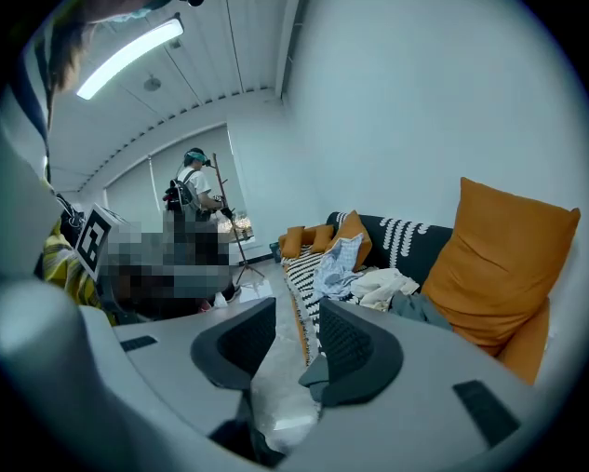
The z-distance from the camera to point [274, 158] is 2.1m.
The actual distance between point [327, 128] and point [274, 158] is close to 1.2m.
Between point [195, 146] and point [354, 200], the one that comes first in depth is point [354, 200].
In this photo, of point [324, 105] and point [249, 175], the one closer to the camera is point [324, 105].
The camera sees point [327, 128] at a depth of 1.1m.
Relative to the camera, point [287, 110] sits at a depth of 1.9m.
